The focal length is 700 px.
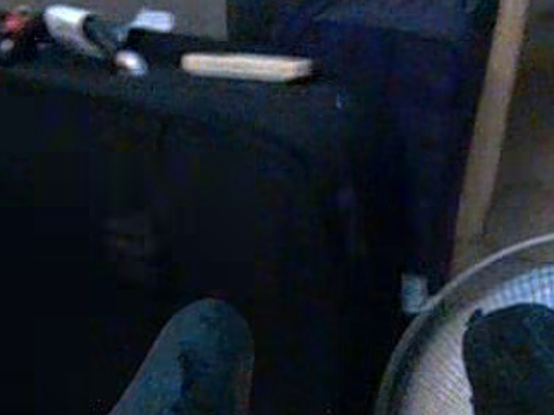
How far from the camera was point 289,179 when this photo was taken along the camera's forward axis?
586 mm

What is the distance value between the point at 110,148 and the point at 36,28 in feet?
0.794

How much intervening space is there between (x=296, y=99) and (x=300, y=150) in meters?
0.083

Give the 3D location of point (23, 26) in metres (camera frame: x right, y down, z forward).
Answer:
(-0.283, -0.200, 0.821)

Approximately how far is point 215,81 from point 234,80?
0.76 inches

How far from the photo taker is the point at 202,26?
37.08 inches

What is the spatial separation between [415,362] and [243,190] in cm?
25.4

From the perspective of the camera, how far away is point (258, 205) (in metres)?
0.598

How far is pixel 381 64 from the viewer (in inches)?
30.31

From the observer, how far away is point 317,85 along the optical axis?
27.29 inches

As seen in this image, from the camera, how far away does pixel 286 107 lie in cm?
63.7

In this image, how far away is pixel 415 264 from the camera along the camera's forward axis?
830 mm

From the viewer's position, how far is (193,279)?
25.71 inches

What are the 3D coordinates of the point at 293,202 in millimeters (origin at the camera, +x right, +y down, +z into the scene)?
(14, -3, 589)

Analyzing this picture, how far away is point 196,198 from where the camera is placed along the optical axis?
0.622 m

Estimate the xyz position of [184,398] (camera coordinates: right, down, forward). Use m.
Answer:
(-0.010, 0.020, 0.073)

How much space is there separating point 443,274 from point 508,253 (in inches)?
11.59

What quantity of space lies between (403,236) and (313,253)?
0.702 ft
